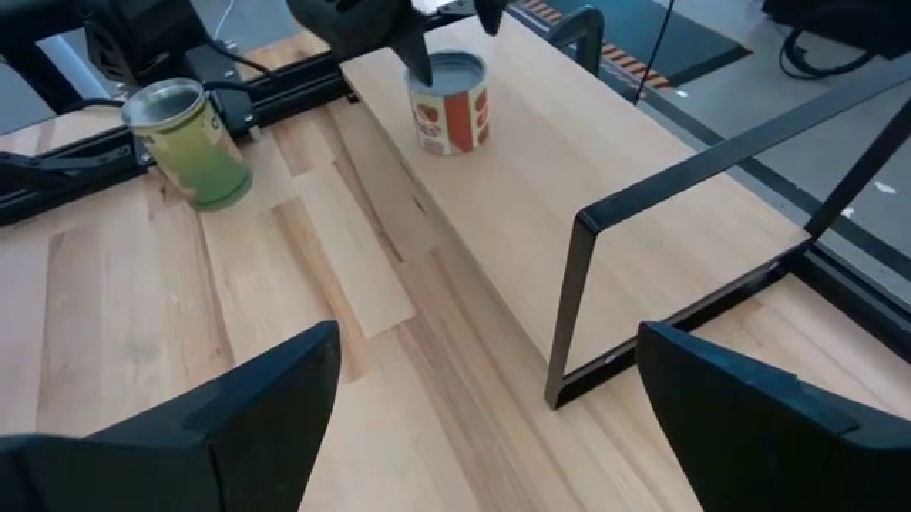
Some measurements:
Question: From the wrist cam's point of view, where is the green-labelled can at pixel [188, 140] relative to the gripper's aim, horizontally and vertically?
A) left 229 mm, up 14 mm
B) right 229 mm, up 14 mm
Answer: A) left 229 mm, up 14 mm

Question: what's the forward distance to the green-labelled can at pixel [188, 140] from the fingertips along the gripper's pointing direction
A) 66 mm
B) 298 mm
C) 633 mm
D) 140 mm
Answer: B) 298 mm

